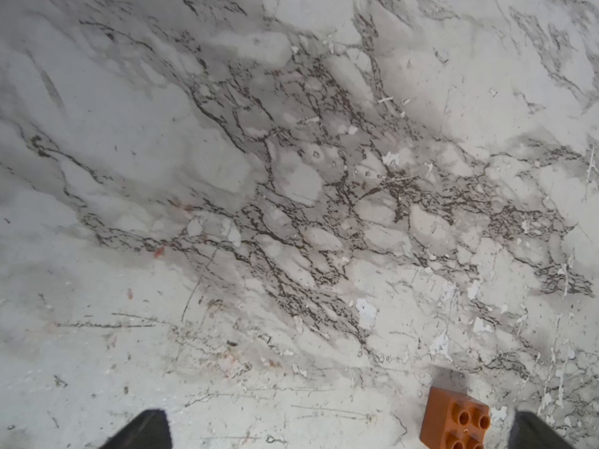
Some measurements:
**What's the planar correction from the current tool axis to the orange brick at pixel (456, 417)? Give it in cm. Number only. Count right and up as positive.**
7, -9

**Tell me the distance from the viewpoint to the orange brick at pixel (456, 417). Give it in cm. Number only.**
20

